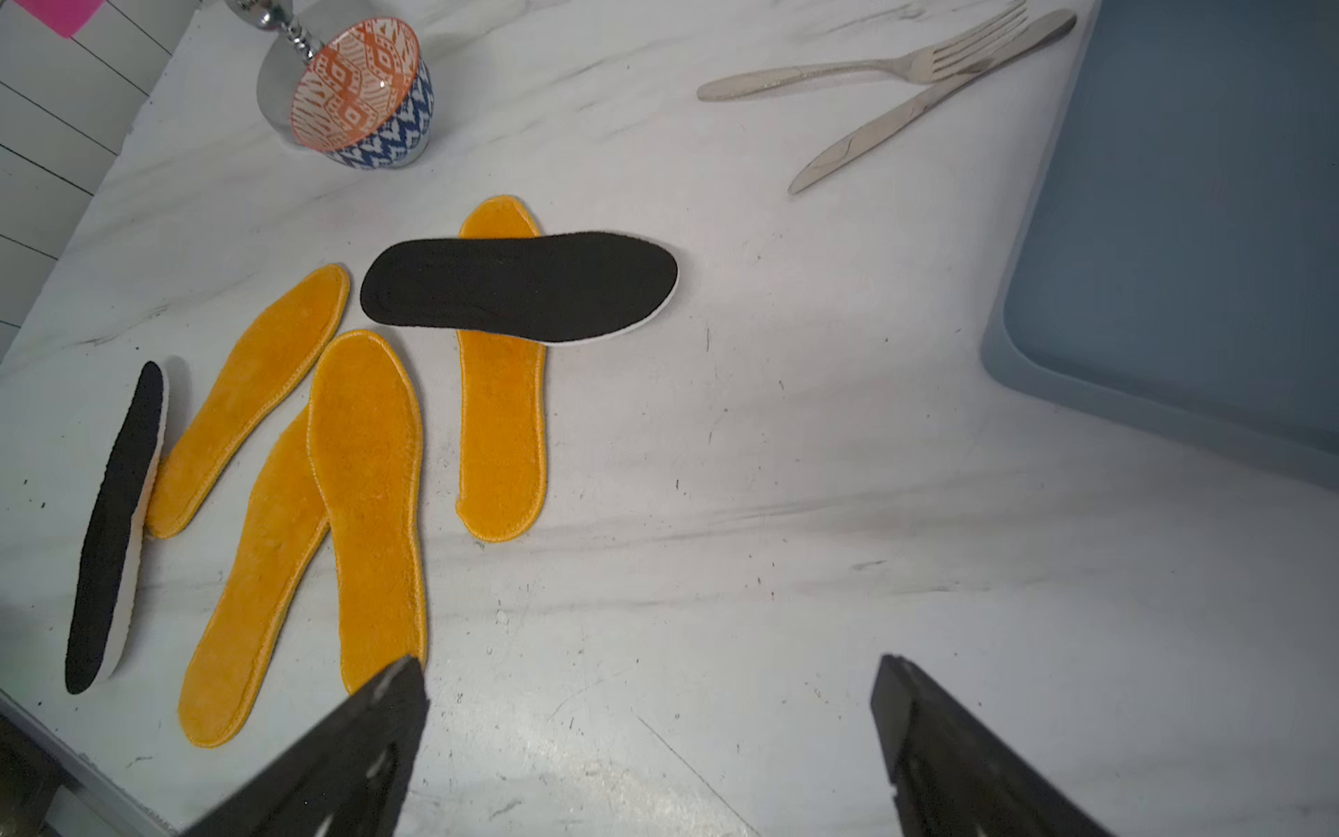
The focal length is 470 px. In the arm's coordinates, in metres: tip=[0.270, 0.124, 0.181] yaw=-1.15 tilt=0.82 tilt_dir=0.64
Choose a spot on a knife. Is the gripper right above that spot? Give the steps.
Knife: pixel (932, 97)
Going straight down, the gripper lands at: (723, 630)
Error right in the picture ≈ 0.144 m
Error up in the picture ≈ 0.294 m
Picture right, in the arm's axes = (cos(yaw), sin(yaw)) = (cos(-1.15), sin(-1.15)) = (0.408, -0.913)
Picture up, in the arm's axes = (-sin(yaw), cos(yaw)) = (0.913, 0.408)
Move = error right · picture right + error up · picture up = 0.144 · (0.408, -0.913) + 0.294 · (0.913, 0.408) = (0.327, -0.012) m
Goal = tip + move = (0.270, 0.124) + (0.327, -0.012) = (0.597, 0.112) m
Length of the move = √(0.327² + (-0.012)²) = 0.327 m
Lined up (within 0.02 m)? 0.327 ≥ 0.02, so no
